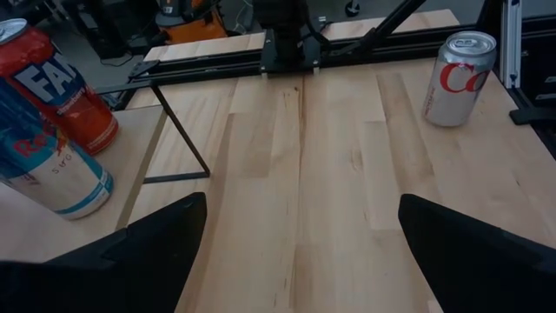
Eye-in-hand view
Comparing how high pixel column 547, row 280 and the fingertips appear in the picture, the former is lower.
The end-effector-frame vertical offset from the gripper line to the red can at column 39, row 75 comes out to 4 centimeters up.
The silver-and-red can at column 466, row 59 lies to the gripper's right.
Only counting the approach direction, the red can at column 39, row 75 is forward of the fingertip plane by 14 centimeters.
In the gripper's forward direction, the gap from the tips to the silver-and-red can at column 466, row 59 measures 27 centimeters.
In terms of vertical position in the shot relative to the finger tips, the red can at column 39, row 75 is further up.
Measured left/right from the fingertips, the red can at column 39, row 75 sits 21 centimeters to the left.
